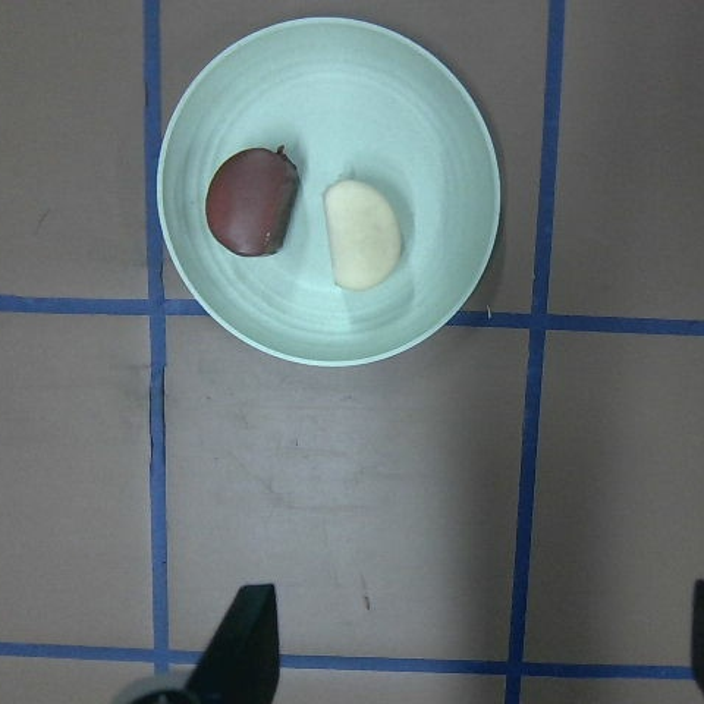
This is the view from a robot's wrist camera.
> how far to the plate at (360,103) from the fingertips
The gap is 33.0 cm.
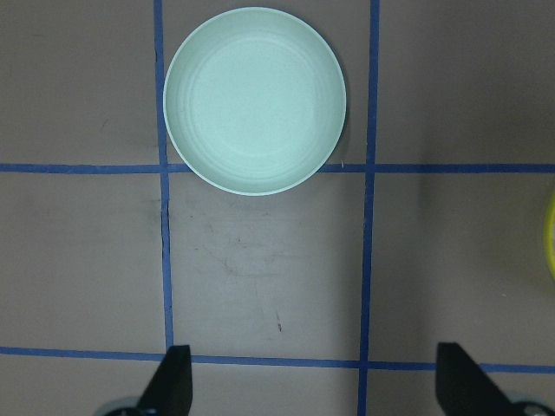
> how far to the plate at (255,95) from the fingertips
The gap is 35.1 cm.
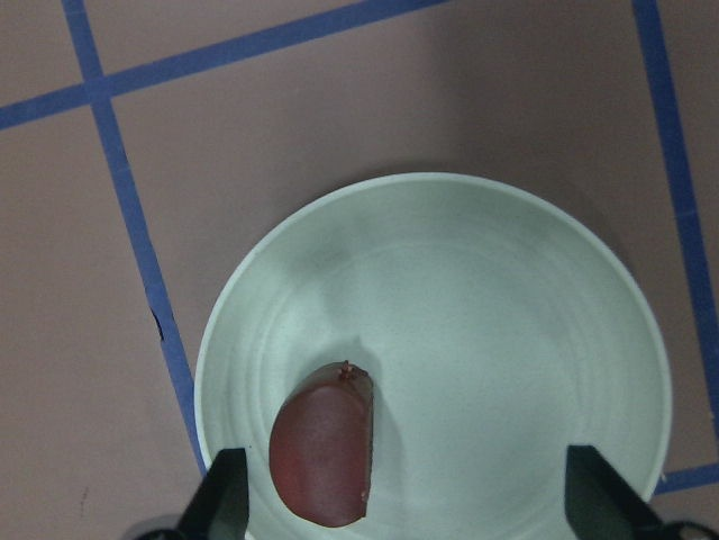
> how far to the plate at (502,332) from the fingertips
The gap is 9.5 cm.
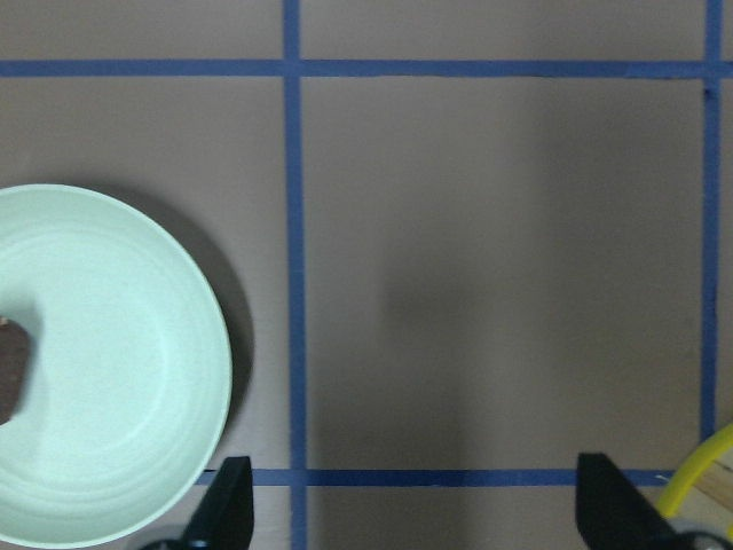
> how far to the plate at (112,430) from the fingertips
The gap is 22.6 cm.
